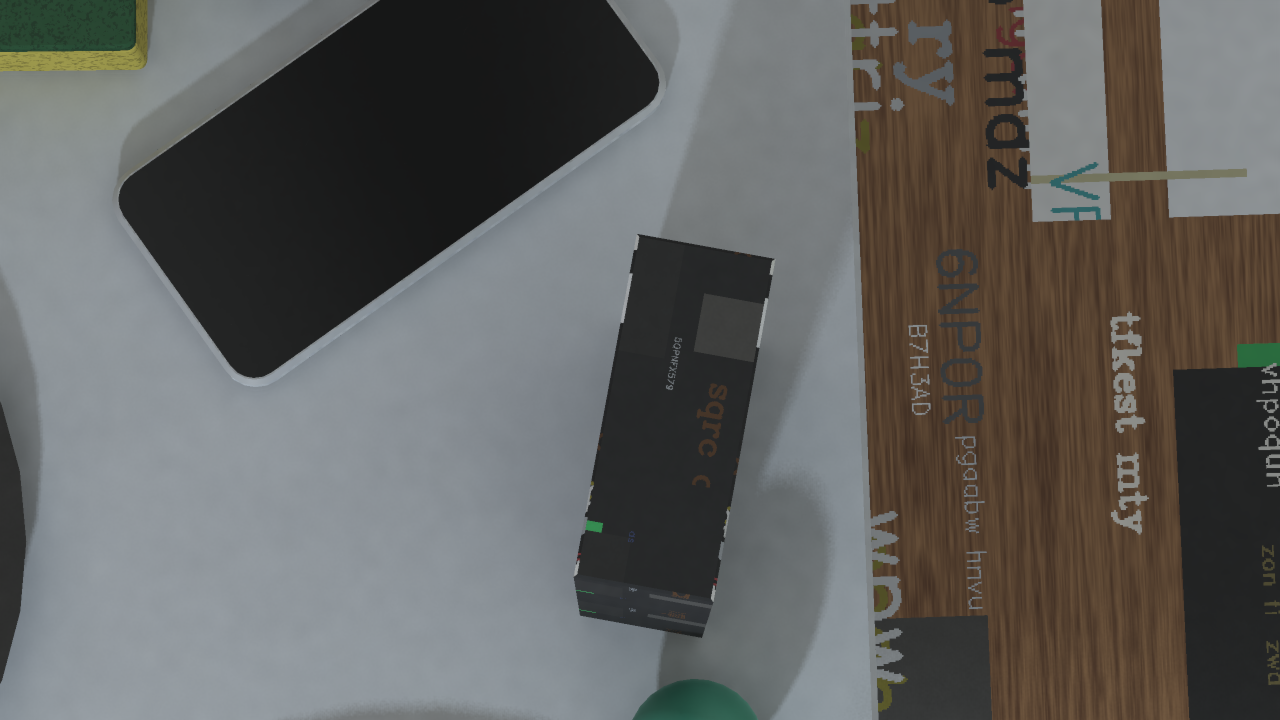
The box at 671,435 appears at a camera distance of 3.9 feet.
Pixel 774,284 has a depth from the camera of 4.6 feet.
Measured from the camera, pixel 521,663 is 4.5 feet away.
